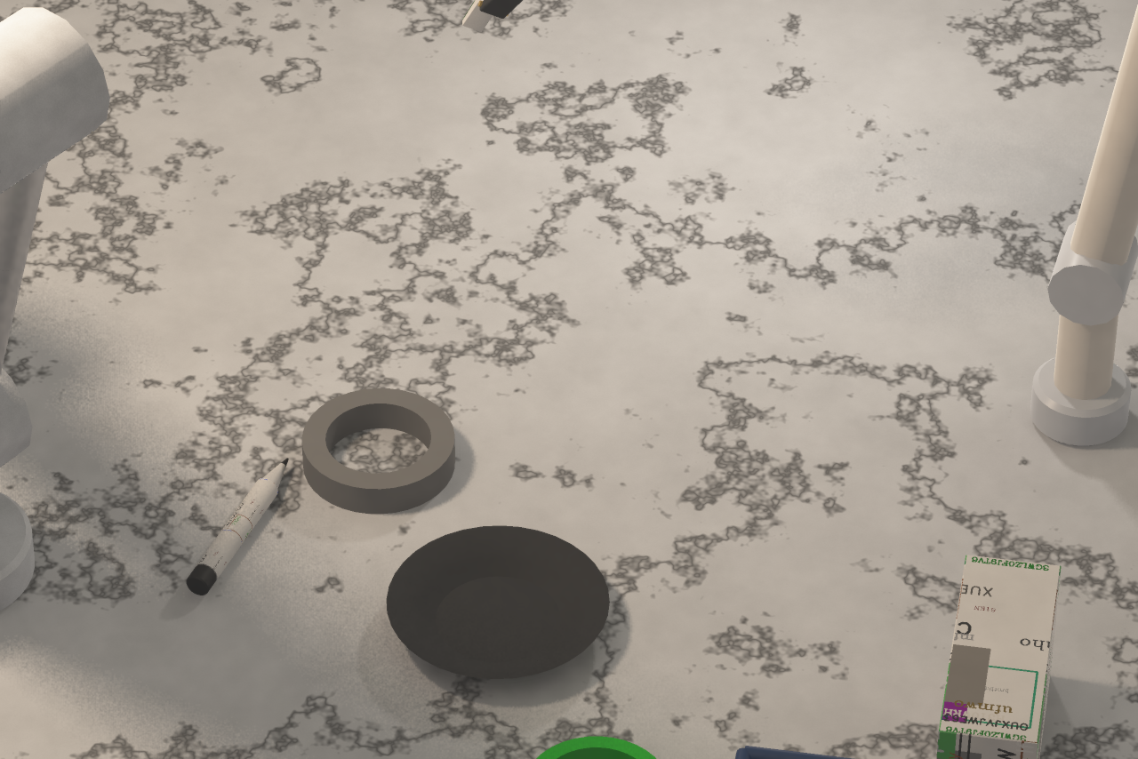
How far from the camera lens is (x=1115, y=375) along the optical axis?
3353 millimetres

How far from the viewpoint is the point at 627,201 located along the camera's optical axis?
3562 mm

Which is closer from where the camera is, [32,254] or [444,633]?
[444,633]

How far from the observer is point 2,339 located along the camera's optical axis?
304.8 cm

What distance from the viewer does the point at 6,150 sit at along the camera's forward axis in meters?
2.843

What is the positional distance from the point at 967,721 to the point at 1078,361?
0.414m

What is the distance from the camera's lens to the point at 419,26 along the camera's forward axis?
3.734 meters

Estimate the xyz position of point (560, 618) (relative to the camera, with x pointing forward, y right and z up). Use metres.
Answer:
(3.202, -0.006, -0.166)

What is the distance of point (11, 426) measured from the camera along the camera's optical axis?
10.333 ft

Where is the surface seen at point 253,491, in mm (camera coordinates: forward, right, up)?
(3281, -224, -80)

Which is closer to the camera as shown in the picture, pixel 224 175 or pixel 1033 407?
pixel 1033 407

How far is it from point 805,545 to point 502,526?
0.215 m

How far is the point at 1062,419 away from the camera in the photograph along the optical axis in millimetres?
3329

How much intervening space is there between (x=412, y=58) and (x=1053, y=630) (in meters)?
0.862

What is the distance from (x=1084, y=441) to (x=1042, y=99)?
42.0cm

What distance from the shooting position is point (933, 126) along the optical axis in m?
3.635

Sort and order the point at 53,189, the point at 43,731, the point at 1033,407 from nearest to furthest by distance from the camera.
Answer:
the point at 43,731, the point at 1033,407, the point at 53,189
